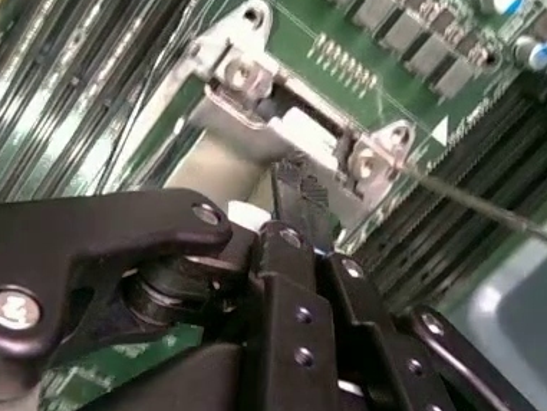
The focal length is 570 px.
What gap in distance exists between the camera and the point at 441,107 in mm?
171

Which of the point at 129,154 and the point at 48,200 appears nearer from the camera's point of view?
the point at 48,200

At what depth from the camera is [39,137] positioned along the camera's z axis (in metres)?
0.156

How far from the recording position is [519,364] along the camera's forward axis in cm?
17.8

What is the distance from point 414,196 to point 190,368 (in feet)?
0.387

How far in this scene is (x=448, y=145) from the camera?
0.177 m

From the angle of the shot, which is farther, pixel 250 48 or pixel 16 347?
pixel 250 48

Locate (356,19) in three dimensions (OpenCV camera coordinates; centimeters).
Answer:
(2.2, -4.9, 15.2)

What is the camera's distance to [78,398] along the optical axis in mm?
203

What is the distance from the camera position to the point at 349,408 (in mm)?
91

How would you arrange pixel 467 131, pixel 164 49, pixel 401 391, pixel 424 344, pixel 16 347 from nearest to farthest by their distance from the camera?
pixel 16 347 < pixel 401 391 < pixel 424 344 < pixel 164 49 < pixel 467 131

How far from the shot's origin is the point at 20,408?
0.224 feet

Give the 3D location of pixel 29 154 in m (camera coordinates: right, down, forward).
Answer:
(-0.069, -0.014, 0.158)

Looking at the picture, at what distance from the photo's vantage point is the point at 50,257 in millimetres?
81

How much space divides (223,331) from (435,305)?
0.113m

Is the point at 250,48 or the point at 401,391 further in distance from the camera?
the point at 250,48

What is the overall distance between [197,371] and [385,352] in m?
0.035

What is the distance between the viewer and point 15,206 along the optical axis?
8.6cm

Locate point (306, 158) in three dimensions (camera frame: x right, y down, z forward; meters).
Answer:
(0.009, -0.013, 0.163)

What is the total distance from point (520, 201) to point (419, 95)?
5.2 centimetres

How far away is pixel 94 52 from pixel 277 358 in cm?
10.3

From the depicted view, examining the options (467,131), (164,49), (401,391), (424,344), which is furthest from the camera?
(467,131)
